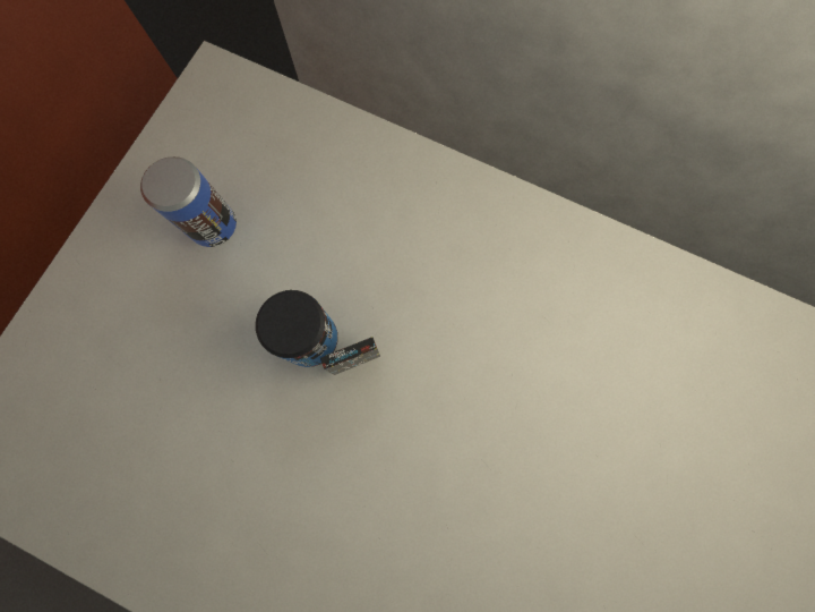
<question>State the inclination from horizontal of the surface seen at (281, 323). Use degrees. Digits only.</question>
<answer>0</answer>
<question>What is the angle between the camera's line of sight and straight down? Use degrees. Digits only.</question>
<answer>13</answer>
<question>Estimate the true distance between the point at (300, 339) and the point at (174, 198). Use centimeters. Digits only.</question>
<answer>21</answer>
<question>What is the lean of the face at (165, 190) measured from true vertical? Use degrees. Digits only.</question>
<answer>90</answer>
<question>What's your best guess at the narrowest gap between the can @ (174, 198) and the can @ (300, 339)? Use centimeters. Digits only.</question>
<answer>14</answer>
